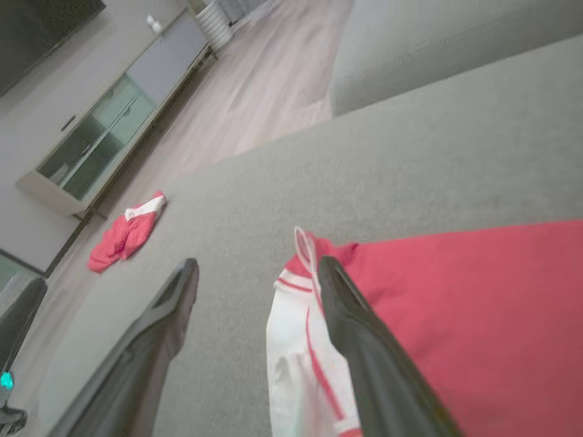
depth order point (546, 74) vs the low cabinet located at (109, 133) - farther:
The low cabinet located at (109, 133).
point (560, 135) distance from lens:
0.7 feet.
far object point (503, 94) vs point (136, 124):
Point (136, 124).
